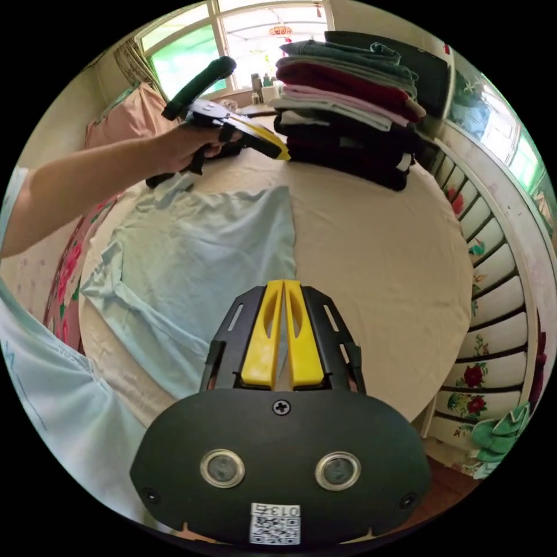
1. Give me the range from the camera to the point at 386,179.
31.0 centimetres
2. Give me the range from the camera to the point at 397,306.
21.5 centimetres
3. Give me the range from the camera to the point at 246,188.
35.6 centimetres
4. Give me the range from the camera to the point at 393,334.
20.0 centimetres
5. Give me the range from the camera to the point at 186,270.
27.7 centimetres
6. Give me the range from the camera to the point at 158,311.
25.0 centimetres
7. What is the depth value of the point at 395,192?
31.3 centimetres
